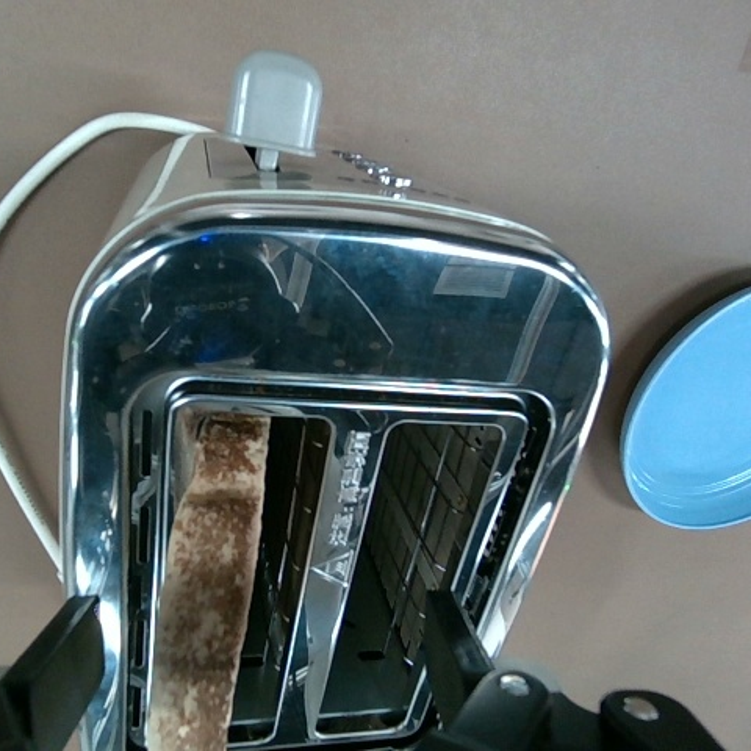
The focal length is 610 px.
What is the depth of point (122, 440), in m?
0.15
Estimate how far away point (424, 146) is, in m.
0.31
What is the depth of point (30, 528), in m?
0.37
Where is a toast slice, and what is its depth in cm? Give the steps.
Location: (208, 589)
Edges: (164, 578), (252, 588)
Span in pixels = √((252 − 164)² + (588 − 578)²) = 89 px
Physical span ≈ 2.0 cm
Distance from the camera = focal length × physical span / span in pixels = 610 × 2.0 / 89 = 13.7 cm
